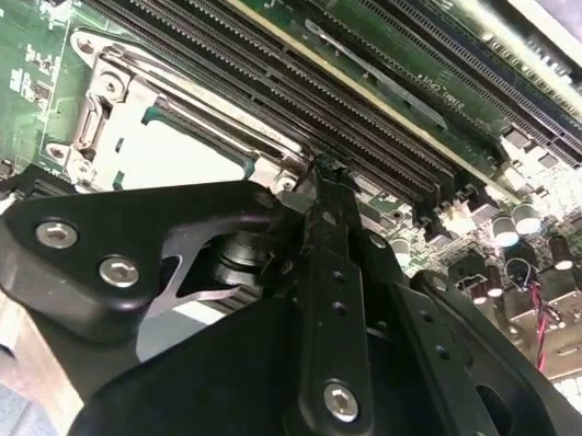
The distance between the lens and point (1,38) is 14.3 cm.
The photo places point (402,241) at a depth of 18.1 cm.
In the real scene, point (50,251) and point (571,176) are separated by 15.5 cm, point to point.
